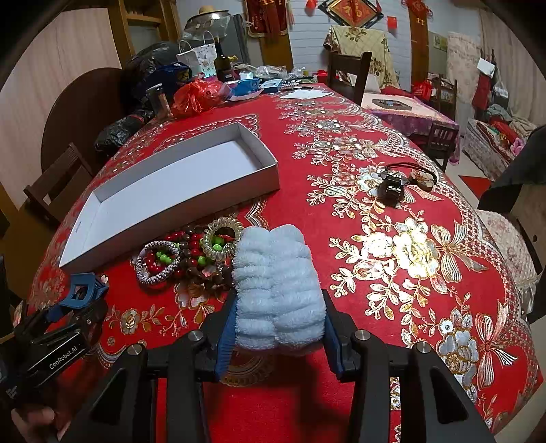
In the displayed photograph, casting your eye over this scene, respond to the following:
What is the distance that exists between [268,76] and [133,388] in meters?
1.10

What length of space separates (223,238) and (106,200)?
1.107 ft

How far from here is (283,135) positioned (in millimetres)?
347

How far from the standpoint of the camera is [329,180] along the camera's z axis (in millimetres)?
240

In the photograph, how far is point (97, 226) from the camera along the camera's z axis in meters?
0.27

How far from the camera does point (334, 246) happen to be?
0.588 ft

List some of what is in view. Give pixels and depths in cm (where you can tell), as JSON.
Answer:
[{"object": "fluffy pale-blue scrunchie", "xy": [277, 283], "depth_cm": 10.6}, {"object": "clear coil hair tie", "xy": [220, 242]}, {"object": "braided grey bracelet", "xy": [156, 262]}, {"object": "corded pendant", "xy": [422, 178], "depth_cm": 21.2}, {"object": "dark bead bracelet", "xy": [390, 188]}]

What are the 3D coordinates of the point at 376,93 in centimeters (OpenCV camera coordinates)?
(115.5, -168.4, 172.8)

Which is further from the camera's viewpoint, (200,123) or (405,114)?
(405,114)

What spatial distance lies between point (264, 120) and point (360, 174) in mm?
301

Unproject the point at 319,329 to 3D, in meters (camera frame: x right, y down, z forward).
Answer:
(0.021, 0.041, 0.093)

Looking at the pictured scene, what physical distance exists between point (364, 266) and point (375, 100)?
2149 mm

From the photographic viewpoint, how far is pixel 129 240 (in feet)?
0.66

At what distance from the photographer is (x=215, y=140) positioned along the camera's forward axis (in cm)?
34.9

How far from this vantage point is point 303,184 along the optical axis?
0.24 m

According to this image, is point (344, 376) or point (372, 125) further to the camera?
point (372, 125)

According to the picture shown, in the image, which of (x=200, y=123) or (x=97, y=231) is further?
(x=200, y=123)

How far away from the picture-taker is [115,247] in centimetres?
19.9
